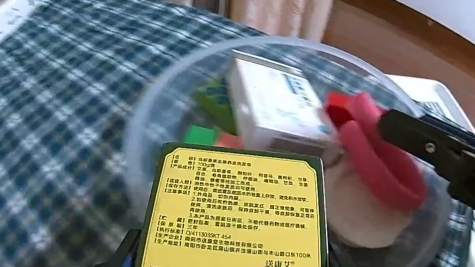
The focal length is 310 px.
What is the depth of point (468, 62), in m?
1.836
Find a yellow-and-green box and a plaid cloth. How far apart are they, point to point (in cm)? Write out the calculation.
Yellow-and-green box: at (237, 232), depth ≈ 10.1 cm
Plaid cloth: at (3, 124), depth ≈ 22.7 cm
Gap across the image ≈ 21.6 cm
Depth gap = 22.7 - 10.1 = 12.6 cm
Distance = √(gap across the image² + depth gap²) = √(21.6² + 12.6²) = 25.0 cm
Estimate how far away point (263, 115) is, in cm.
17.9
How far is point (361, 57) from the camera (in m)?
1.645
